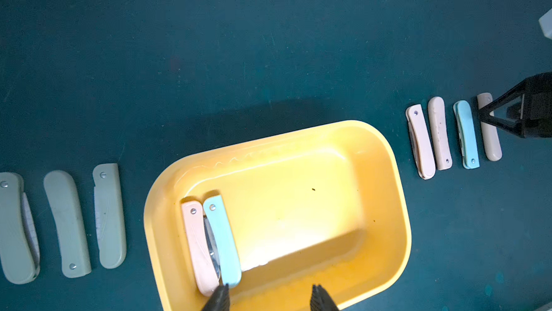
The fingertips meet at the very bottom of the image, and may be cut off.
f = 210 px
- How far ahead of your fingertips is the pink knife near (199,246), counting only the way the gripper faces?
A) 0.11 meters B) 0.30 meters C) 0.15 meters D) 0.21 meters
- A)
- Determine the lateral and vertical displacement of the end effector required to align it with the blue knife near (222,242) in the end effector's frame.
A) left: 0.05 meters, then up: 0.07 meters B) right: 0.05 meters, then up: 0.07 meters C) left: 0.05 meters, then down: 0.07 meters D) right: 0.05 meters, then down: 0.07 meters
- C)
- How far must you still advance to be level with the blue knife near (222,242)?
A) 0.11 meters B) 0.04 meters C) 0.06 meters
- A)
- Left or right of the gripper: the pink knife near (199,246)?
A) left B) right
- A)
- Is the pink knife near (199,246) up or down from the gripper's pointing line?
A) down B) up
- A)
